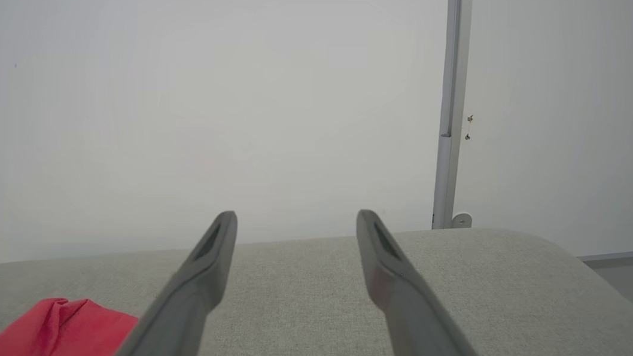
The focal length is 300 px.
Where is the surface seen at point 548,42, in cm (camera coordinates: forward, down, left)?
(57.4, -25.5, -43.7)

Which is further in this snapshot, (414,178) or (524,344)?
(414,178)

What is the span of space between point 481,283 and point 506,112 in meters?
0.401

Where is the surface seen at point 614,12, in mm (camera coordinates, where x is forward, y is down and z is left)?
(562, -310, -559)

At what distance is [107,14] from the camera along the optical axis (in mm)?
458

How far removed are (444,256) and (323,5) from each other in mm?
432

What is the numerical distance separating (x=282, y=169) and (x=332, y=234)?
0.616 ft

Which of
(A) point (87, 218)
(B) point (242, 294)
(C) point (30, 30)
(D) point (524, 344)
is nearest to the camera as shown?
(D) point (524, 344)

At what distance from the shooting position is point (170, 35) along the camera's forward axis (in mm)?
480

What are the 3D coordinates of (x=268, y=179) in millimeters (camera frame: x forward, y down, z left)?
(600, 3, 99)

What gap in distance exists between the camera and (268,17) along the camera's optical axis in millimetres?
483

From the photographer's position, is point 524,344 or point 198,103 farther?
point 198,103

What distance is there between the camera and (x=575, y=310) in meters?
0.341

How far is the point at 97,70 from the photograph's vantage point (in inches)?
19.29

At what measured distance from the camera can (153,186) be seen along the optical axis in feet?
1.923

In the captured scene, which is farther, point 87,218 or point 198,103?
point 87,218

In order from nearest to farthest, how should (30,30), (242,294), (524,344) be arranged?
(524,344)
(242,294)
(30,30)

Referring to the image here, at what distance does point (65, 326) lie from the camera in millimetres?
278

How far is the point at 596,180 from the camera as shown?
2.341ft

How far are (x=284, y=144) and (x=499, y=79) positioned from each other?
0.437 meters

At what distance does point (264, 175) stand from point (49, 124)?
43.1 centimetres

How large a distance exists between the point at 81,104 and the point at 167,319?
0.626m

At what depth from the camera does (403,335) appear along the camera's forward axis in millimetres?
71
